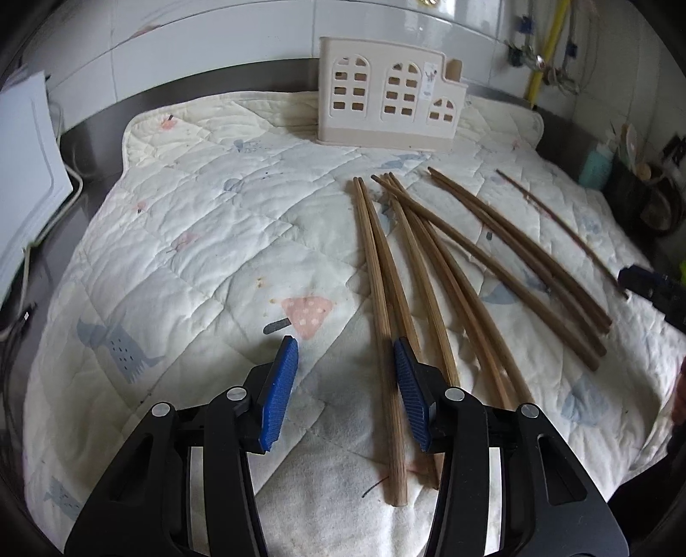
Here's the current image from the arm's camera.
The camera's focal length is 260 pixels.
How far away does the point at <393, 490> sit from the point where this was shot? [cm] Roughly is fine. 8 centimeters
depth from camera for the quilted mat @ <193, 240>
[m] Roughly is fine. 0.17 meters
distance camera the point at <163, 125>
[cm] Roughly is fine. 27 centimeters
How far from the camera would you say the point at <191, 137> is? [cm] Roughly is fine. 29 centimeters
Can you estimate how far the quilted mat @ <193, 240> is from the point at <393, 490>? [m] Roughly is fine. 0.20 meters
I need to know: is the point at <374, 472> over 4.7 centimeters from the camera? Yes
